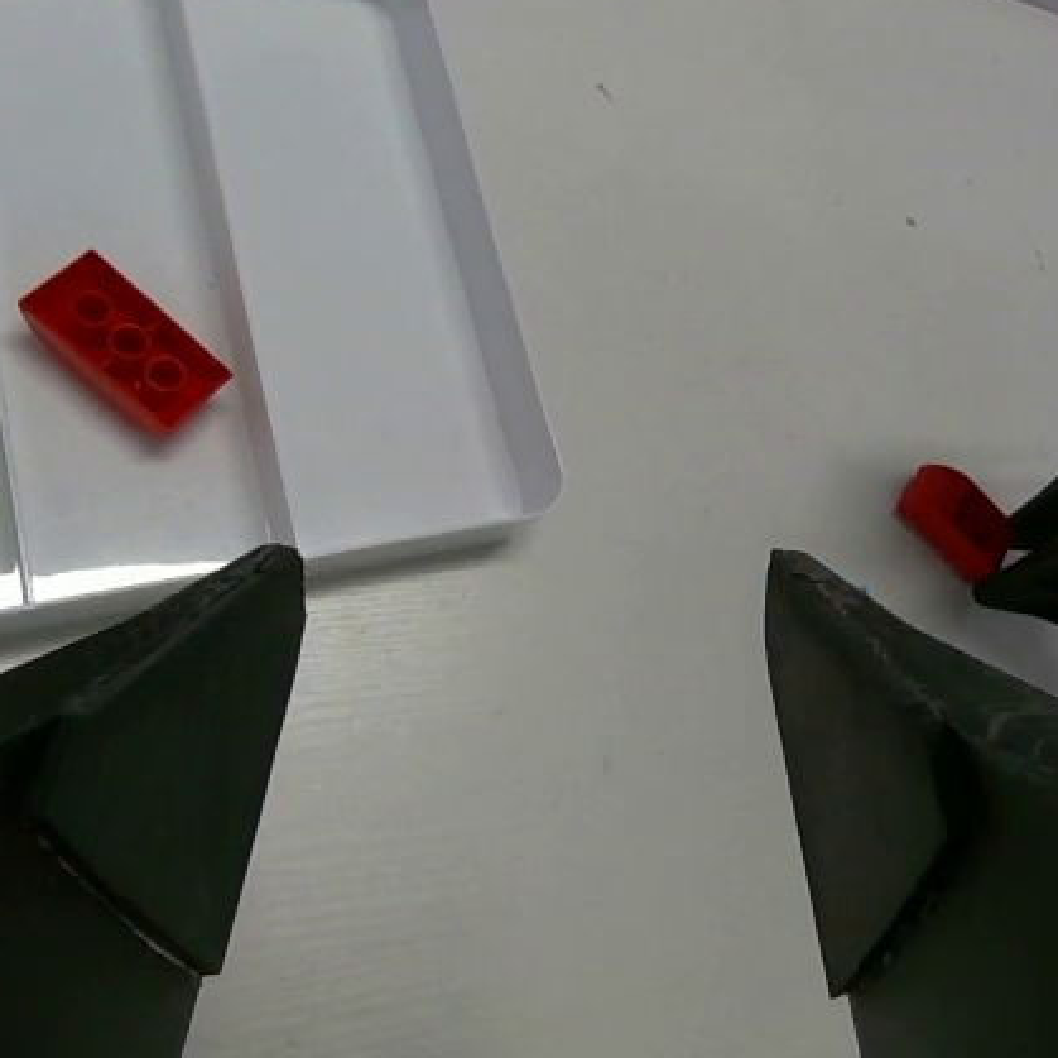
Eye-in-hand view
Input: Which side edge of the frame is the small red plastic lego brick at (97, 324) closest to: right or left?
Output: left
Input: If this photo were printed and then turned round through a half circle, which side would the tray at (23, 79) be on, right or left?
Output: right
